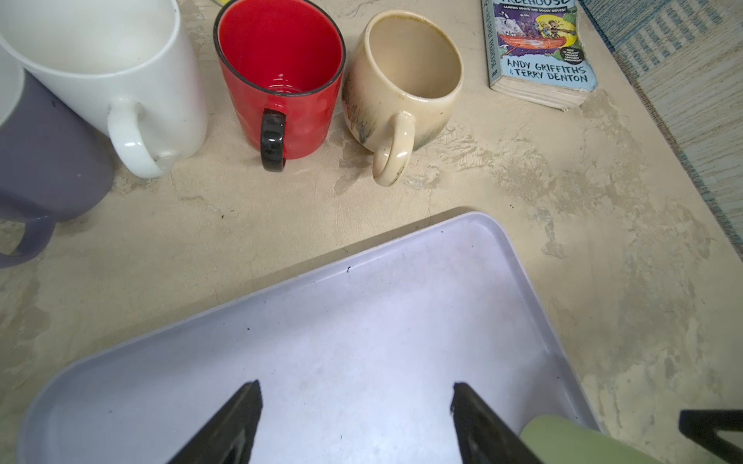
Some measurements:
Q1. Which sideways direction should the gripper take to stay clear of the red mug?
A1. right

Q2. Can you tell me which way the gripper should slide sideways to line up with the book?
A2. right

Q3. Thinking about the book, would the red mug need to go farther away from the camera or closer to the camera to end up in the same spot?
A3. farther

